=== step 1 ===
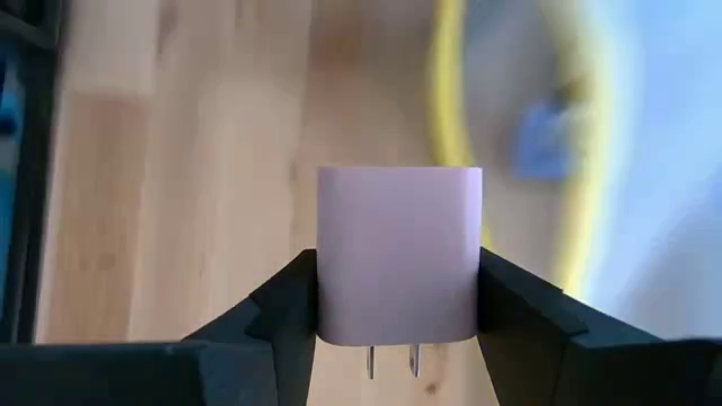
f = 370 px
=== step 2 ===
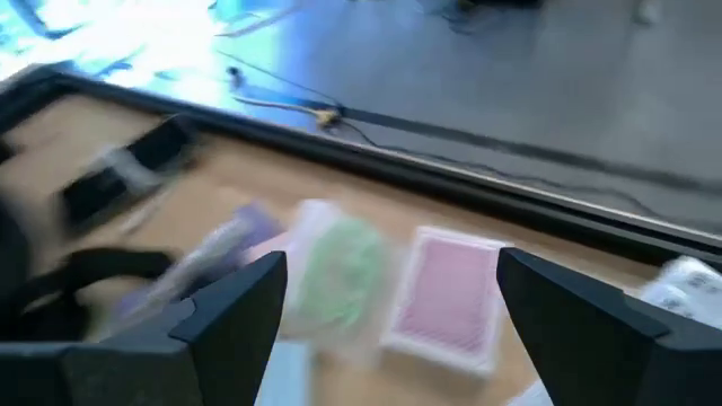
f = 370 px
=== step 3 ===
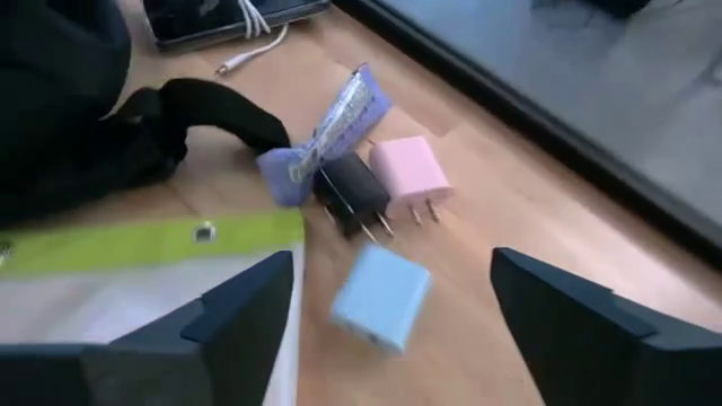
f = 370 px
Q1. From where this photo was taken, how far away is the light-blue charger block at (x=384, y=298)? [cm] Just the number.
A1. 18.7

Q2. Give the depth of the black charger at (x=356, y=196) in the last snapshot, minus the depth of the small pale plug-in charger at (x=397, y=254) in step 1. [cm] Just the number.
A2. 13.1

